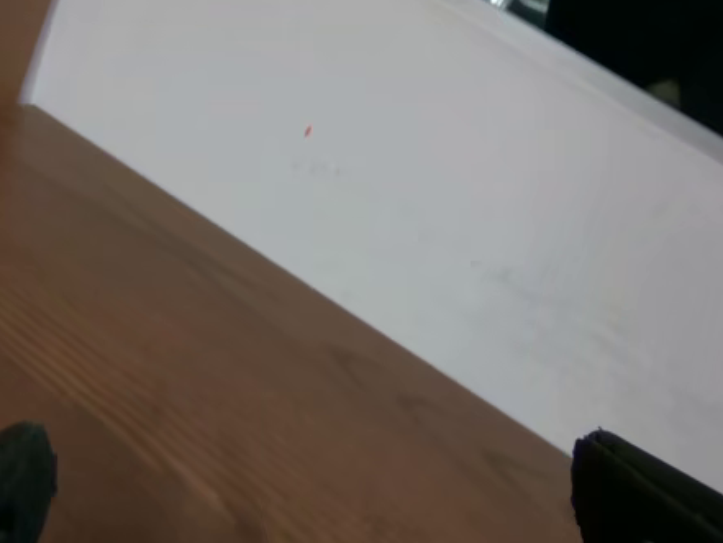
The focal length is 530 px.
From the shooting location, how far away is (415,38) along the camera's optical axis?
56.3 centimetres

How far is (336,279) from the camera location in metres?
0.674

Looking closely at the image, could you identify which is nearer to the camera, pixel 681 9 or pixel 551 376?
pixel 681 9

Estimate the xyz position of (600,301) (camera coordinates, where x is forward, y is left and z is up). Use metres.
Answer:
(0.612, -0.263, -0.033)

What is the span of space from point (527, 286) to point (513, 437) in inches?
7.08

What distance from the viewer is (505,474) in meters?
0.573

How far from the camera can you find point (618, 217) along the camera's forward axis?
1.899 ft

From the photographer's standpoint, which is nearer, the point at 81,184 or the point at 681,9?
the point at 681,9

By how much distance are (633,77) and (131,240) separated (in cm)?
55.3

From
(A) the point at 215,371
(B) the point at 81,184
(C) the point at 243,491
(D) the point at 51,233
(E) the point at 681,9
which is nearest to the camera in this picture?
(C) the point at 243,491

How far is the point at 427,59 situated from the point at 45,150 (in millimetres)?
457

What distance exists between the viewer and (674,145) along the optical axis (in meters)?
0.545

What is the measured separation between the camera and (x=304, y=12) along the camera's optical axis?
0.577 metres

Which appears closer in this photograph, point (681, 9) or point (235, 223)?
point (681, 9)

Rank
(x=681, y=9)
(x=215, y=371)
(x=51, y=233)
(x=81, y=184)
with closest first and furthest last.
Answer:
(x=215, y=371)
(x=51, y=233)
(x=681, y=9)
(x=81, y=184)

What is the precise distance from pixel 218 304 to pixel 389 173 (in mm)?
242

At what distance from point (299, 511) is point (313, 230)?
0.352m

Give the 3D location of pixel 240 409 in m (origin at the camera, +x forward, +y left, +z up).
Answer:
(0.442, 0.103, -0.116)

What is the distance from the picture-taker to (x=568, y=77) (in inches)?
21.53

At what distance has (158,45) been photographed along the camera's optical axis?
62.4 centimetres

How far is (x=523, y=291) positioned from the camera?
627 mm

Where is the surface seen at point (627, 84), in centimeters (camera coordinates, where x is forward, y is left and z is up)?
(54.9, -26.2, 18.6)

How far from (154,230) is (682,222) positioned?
56.3 centimetres
